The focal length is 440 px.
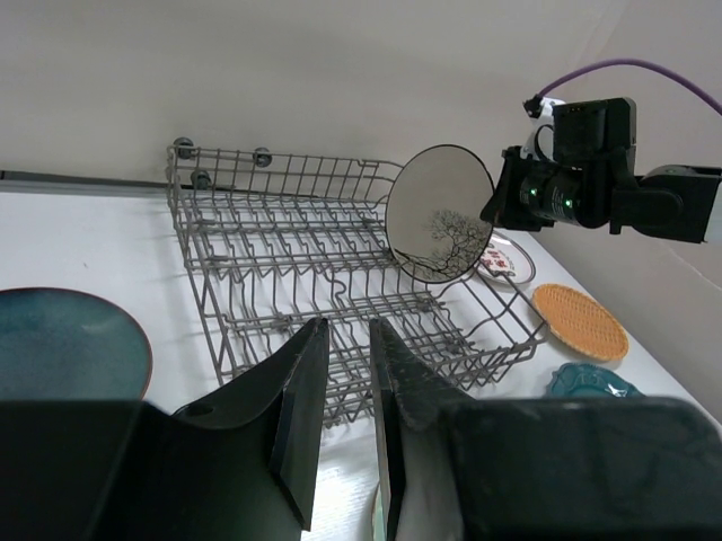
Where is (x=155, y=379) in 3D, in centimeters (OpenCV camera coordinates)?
(-21.4, 10.5, 45.0)

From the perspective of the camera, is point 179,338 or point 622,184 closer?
point 622,184

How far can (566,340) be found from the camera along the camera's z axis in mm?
702

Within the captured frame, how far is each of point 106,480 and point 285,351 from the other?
7.9 centimetres

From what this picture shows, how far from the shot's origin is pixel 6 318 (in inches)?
16.84

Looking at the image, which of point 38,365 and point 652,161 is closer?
point 38,365

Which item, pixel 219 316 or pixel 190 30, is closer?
pixel 219 316

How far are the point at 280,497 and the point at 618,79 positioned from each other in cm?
102.4

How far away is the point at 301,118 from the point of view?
735 millimetres

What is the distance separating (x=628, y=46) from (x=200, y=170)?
825 millimetres

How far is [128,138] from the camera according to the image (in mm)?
644

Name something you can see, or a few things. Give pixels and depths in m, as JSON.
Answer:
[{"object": "rack", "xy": [293, 248], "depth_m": 0.686}]

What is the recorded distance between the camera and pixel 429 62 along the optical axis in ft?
2.501

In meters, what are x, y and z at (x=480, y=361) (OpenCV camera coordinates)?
(0.158, 0.116, 0.603)

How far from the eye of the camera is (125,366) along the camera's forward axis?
0.432 meters

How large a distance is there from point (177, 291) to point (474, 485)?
0.570m

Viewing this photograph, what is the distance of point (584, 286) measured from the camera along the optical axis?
94.3cm

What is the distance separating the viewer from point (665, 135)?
78.8 centimetres
